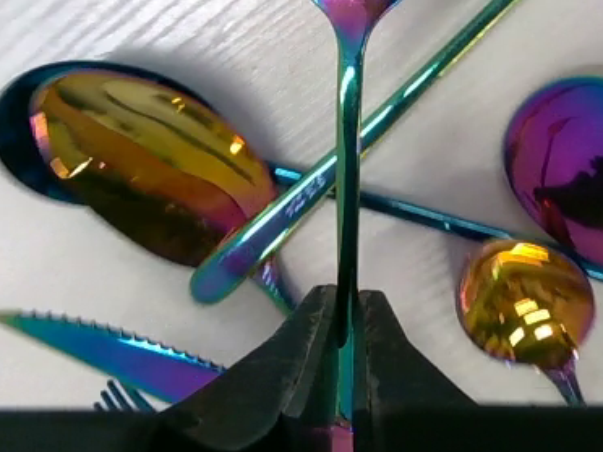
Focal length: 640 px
Query: Is it the spot at (328, 311) or the spot at (33, 47) that's farther from the camera?
Result: spot at (33, 47)
Query: How far apart, point to point, are the spot at (404, 441) and the spot at (227, 326) in centimeters? Number only.
Result: 15.1
Query: Estimate the distance from the camera to the spot at (485, 316). In centimeters, please. Number only.
Result: 15.3
Query: Work out whether the spot at (227, 326) or the spot at (404, 441) is the more distant one.
Result: spot at (227, 326)
Query: What's the depth to the spot at (146, 110) in centimeters? Number only.
Result: 14.0
Query: Could you tell me how far apart the spot at (33, 47) and the spot at (485, 316) really are in centimeters? Number only.
Result: 13.1
